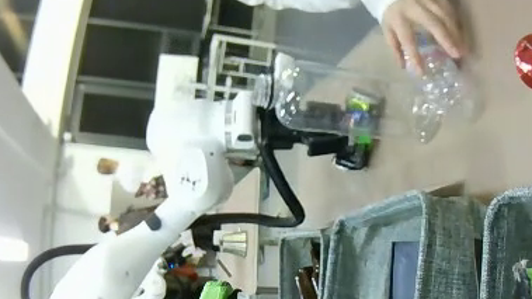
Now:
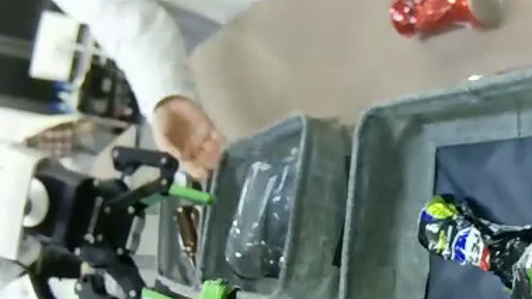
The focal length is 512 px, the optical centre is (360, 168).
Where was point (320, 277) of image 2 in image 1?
out of view
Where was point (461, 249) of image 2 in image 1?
out of view
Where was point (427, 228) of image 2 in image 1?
out of view
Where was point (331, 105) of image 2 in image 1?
[457, 168]
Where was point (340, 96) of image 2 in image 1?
[466, 157]
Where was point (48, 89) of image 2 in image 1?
hidden
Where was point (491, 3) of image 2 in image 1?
out of view
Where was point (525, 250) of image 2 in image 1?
out of view
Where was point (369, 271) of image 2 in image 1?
out of view
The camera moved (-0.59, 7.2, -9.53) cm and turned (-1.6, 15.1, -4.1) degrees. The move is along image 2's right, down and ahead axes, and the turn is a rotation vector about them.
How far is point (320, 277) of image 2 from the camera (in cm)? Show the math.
In image 1: out of view, so can't triangulate
Depth ≈ 54.8 cm
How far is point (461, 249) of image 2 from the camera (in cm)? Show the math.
In image 1: out of view, so can't triangulate
Depth ≈ 43.0 cm
